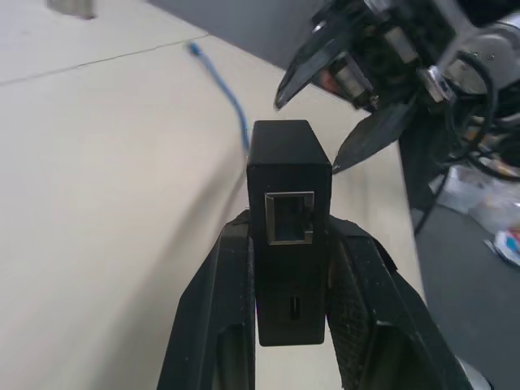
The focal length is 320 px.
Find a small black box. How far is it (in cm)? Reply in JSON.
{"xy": [289, 172], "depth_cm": 7.6}
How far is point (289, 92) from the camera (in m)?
0.155
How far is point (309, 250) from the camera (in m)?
0.081
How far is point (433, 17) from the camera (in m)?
0.148
